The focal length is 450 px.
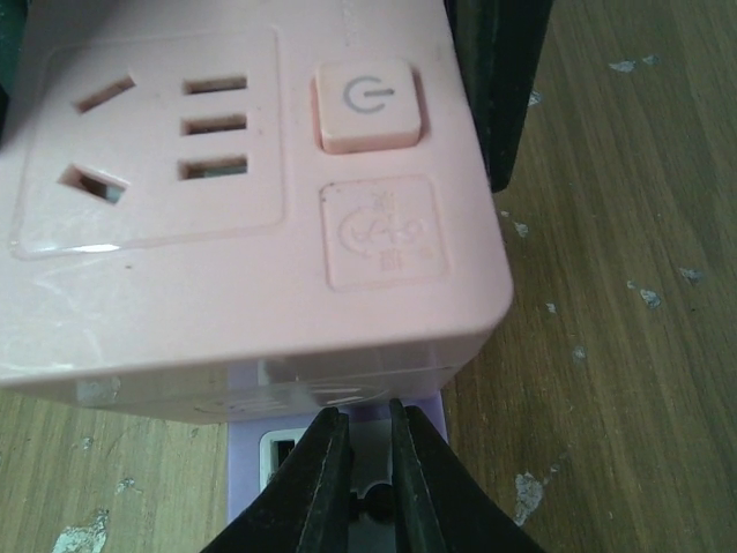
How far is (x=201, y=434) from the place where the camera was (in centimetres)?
13.1

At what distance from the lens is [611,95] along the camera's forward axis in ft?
0.54

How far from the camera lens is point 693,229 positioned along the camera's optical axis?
14.2 cm

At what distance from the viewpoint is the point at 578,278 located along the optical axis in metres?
0.14

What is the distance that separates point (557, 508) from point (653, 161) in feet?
0.38

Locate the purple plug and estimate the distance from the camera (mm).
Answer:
(251,462), 104 mm

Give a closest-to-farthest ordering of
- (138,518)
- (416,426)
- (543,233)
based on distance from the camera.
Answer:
(416,426) → (138,518) → (543,233)

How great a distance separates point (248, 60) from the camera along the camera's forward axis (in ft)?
0.19

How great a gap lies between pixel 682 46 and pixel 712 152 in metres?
0.05

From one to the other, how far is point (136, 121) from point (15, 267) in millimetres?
22

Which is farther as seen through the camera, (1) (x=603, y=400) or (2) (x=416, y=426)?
(1) (x=603, y=400)

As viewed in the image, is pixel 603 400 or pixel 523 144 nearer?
pixel 603 400

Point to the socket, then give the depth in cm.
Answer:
(230, 196), 5.2 cm

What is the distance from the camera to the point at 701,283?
0.445 feet

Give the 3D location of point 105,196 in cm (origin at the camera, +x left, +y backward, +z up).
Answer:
(3.1, -5.4, 0.9)

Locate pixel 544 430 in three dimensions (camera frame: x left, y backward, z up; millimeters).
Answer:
(-49, -124, -43)

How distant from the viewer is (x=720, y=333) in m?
0.13

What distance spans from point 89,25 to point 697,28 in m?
0.21

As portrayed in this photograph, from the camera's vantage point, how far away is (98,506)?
0.13 meters
